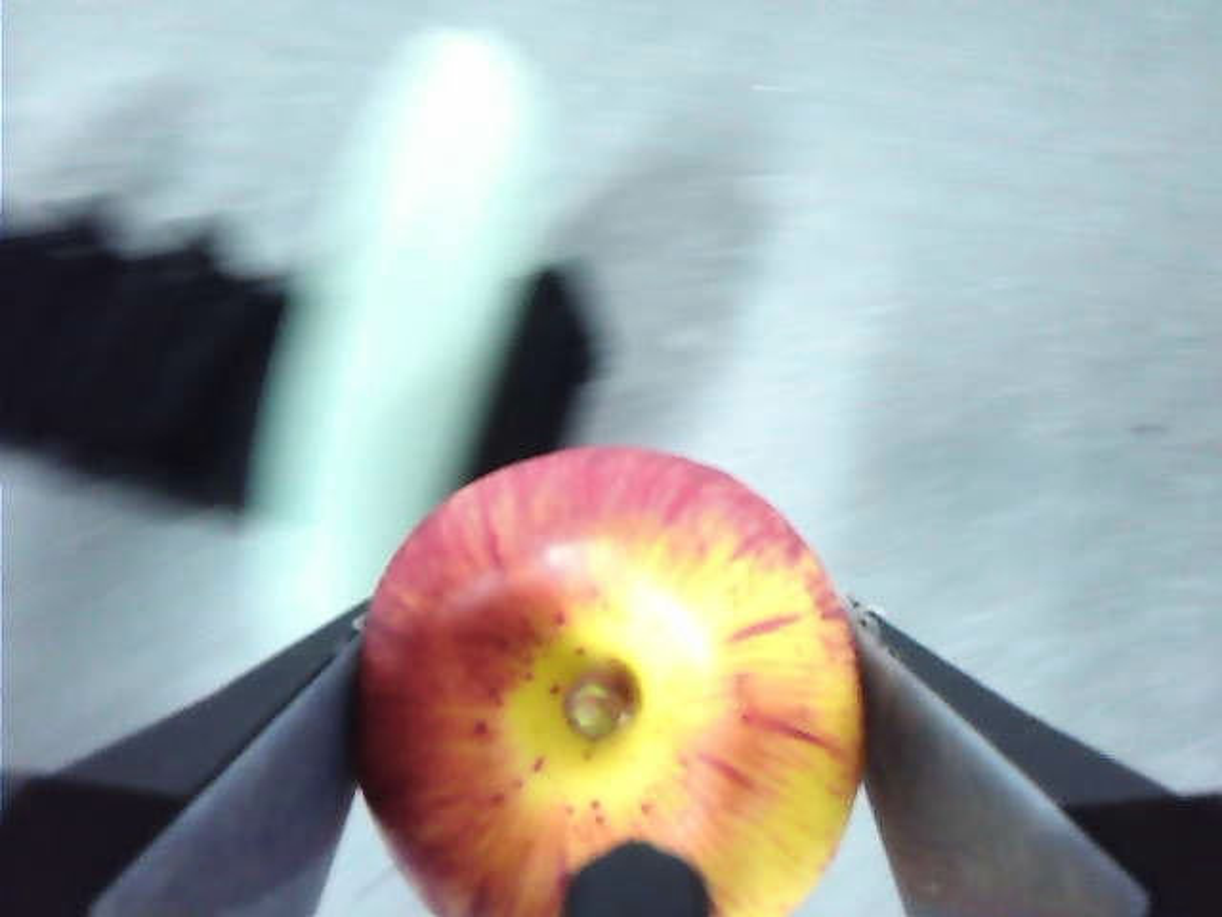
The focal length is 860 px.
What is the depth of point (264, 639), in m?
0.364
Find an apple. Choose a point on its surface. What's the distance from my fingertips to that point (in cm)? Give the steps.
Where the fingertips would meet: at (625, 622), depth ≈ 13.4 cm
Apple: at (608, 654), depth ≈ 10.1 cm
Forward = object depth - fingertip depth = 10.1 - 13.4 = -3.3 cm
Right of the fingertips ≈ -0.2 cm
Down from the fingertips ≈ -0.3 cm
Total distance = sqrt(forward^2 + right^2 + down^2) = sqrt((-3.3)^2 + (-0.2)^2 + (-0.3)^2) = 3.3 cm
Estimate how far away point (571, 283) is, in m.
0.311
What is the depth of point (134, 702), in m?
0.364
